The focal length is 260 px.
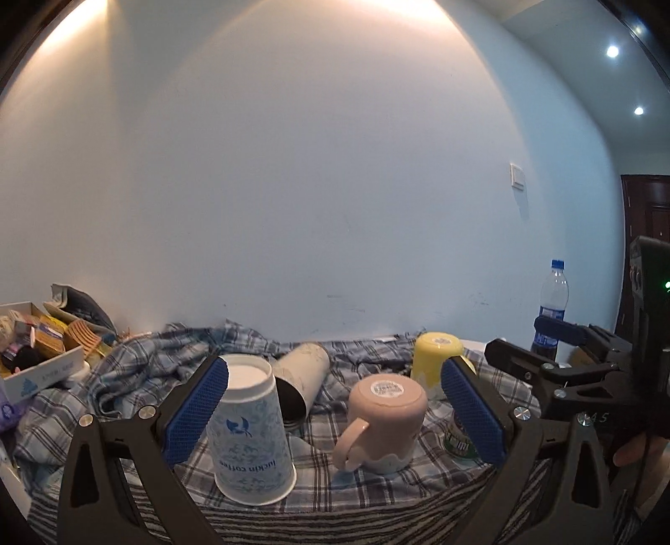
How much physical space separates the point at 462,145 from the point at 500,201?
23.4 cm

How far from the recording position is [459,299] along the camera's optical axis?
0.716m

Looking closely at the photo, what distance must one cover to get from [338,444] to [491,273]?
0.771 m

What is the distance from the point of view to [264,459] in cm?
16.9

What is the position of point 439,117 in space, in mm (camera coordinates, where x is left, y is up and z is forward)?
(-314, 497, 613)

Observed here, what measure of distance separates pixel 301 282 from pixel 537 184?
1033mm

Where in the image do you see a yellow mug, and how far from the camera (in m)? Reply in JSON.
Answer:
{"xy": [436, 361], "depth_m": 0.358}

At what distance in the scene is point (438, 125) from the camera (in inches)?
24.26

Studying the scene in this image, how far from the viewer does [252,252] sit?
21.53 inches

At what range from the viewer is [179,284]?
0.510 meters

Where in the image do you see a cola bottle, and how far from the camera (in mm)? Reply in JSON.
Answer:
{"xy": [551, 310], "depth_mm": 377}

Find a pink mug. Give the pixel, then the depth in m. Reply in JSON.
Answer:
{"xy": [383, 424], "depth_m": 0.208}

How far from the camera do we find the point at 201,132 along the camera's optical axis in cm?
46.2

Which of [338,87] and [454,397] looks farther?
[338,87]

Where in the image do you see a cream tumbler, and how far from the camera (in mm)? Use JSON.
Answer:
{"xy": [300, 384], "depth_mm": 285}

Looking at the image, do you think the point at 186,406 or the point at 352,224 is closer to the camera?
the point at 186,406

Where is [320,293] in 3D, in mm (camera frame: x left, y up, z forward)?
(33, -25, 602)

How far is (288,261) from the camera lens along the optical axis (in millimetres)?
571

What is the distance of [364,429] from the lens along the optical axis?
0.683ft

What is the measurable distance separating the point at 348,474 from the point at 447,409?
0.194 metres

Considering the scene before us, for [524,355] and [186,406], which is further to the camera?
[524,355]

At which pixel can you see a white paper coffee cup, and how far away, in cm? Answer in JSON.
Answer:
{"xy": [251, 432], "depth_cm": 16.3}
